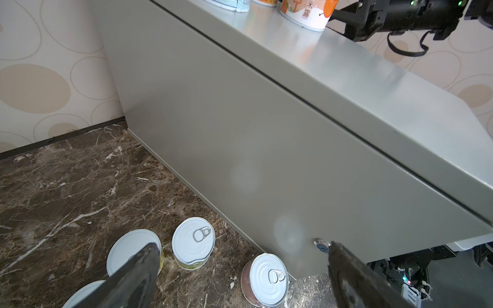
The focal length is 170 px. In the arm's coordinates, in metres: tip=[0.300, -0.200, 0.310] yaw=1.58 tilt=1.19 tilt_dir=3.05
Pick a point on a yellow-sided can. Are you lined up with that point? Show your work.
Yellow-sided can: at (122, 248)
Spot straight below the gripper: (201, 295)
Offset right in the picture ~ -0.137 m
Offset up in the picture ~ 0.051 m
Picture right, in the arm's axes = (cos(yaw), sin(yaw)) = (cos(1.58), sin(1.58)) = (-0.009, 1.000)
Picture up, in the arm's axes = (-sin(yaw), cos(yaw)) = (-1.000, -0.009)
Move = offset right * picture right + offset up * picture up = -0.137 * (-0.009, 1.000) + 0.051 * (-1.000, -0.009) = (-0.050, -0.137) m
New position = tip + move = (0.300, -0.200) + (-0.050, -0.137) = (0.250, -0.337) m
Distance to move = sqrt((-0.050)**2 + (-0.137)**2) = 0.146 m
Lined up (within 0.02 m)? 0.146 >= 0.02, so no
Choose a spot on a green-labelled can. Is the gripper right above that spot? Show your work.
Green-labelled can: at (193, 241)
Spot straight below the gripper: (201, 295)
Offset right in the picture ~ -0.028 m
Offset up in the picture ~ 0.068 m
Picture right, in the arm's axes = (cos(yaw), sin(yaw)) = (cos(1.58), sin(1.58)) = (-0.009, 1.000)
Picture up, in the arm's axes = (-sin(yaw), cos(yaw)) = (-1.000, -0.009)
Move = offset right * picture right + offset up * picture up = -0.028 * (-0.009, 1.000) + 0.068 * (-1.000, -0.009) = (-0.068, -0.029) m
New position = tip + move = (0.300, -0.200) + (-0.068, -0.029) = (0.232, -0.229) m
Distance to move = sqrt((-0.068)**2 + (-0.029)**2) = 0.074 m
Lined up (within 0.02 m)? 0.074 >= 0.02, so no
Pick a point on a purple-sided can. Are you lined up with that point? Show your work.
Purple-sided can: at (269, 277)
Spot straight below the gripper: (201, 295)
Offset right in the picture ~ 0.112 m
Offset up in the picture ~ 0.021 m
Picture right, in the arm's axes = (cos(yaw), sin(yaw)) = (cos(1.58), sin(1.58)) = (-0.009, 1.000)
Picture up, in the arm's axes = (-sin(yaw), cos(yaw)) = (-1.000, -0.009)
Move = offset right * picture right + offset up * picture up = 0.112 * (-0.009, 1.000) + 0.021 * (-1.000, -0.009) = (-0.022, 0.112) m
New position = tip + move = (0.300, -0.200) + (-0.022, 0.112) = (0.278, -0.088) m
Distance to move = sqrt((-0.022)**2 + 0.112**2) = 0.114 m
Lined up (within 0.02 m)? 0.114 >= 0.02, so no
